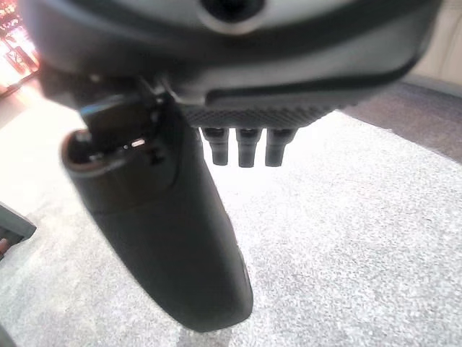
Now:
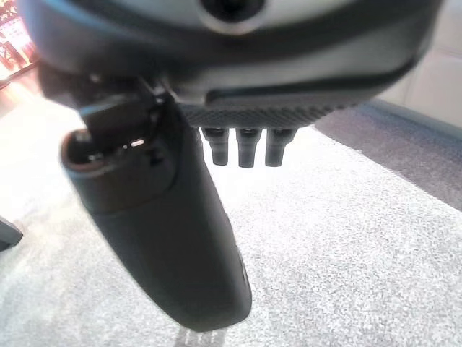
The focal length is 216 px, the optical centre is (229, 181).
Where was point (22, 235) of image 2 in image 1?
[35, 228]
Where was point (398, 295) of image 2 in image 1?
[449, 278]
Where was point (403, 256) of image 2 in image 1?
[450, 237]
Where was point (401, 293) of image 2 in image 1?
[451, 276]
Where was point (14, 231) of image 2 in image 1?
[27, 224]
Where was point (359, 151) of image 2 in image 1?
[390, 130]
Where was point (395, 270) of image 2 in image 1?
[442, 252]
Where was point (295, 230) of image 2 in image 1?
[323, 213]
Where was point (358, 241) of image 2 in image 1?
[397, 222]
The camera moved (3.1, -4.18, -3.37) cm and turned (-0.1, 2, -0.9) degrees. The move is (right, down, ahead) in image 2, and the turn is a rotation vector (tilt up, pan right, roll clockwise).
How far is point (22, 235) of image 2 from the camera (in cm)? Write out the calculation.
Match in image 1: (35, 228)
Lens distortion: small
Without the rotation = (35, 228) rotated by (0.1, -2, 0.9) degrees = (20, 226)
Shift in y = 226 - 235 = -9 px, too small to triangulate
Depth by eye ≈ 78.2 cm
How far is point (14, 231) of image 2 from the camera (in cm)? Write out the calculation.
Match in image 1: (27, 224)
Lens distortion: small
Without the rotation = (27, 224) rotated by (0.1, -2, 0.9) degrees = (12, 222)
Shift in y = 222 - 231 = -9 px, too small to triangulate
Depth by eye ≈ 74.9 cm
